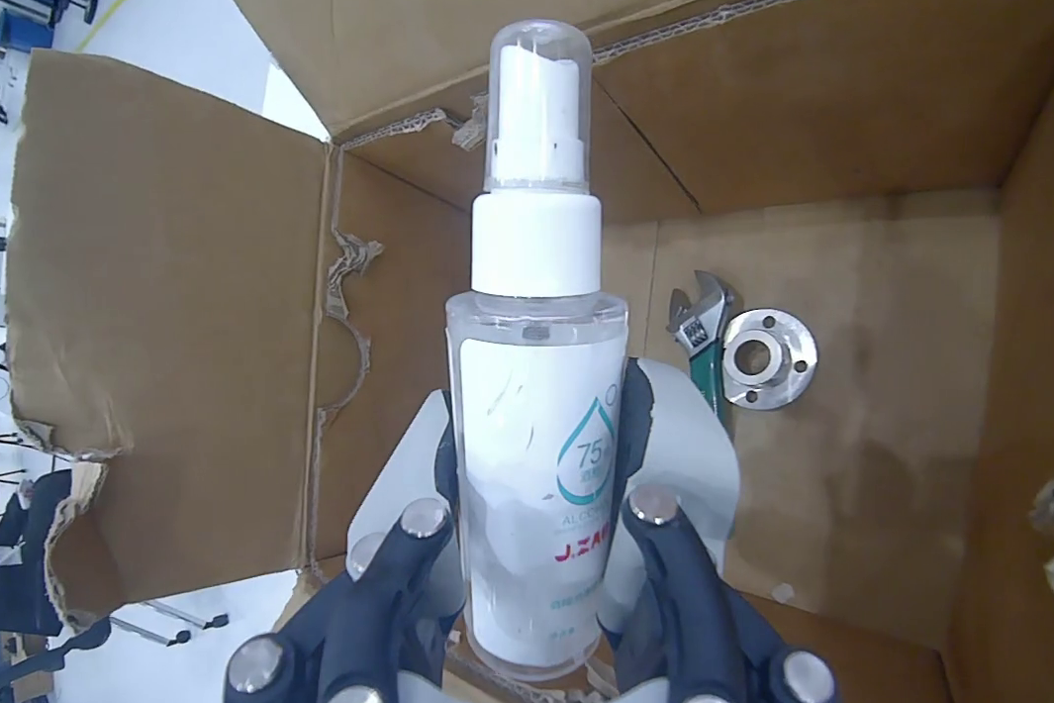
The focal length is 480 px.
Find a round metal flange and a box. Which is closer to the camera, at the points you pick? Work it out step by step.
Round metal flange: at (770, 335), depth ≈ 24.3 cm
Box: at (902, 121), depth ≈ 16.7 cm
Depths: 16.7 < 24.3
Closer to the camera: box
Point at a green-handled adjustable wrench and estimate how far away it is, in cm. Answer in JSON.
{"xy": [700, 324], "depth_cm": 27.3}
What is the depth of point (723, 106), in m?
0.175
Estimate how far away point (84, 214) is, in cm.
16.5
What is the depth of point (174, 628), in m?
2.067
